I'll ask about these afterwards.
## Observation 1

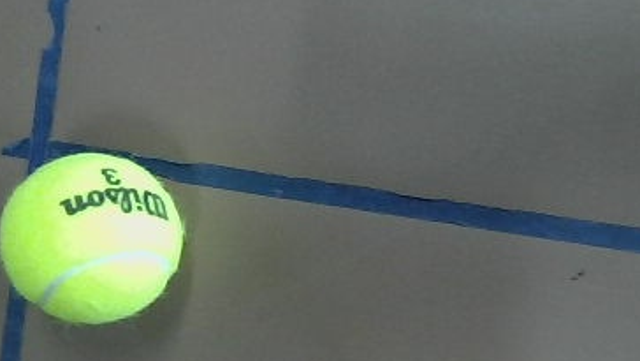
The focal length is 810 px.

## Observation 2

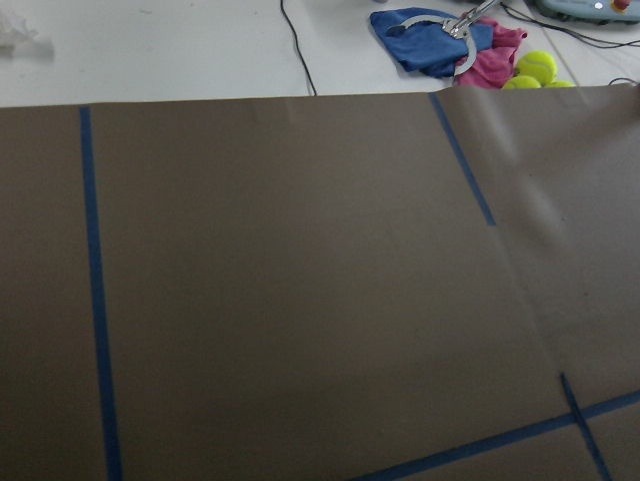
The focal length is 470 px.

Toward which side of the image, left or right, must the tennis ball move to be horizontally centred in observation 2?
left

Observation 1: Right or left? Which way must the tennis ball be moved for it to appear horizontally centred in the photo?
right

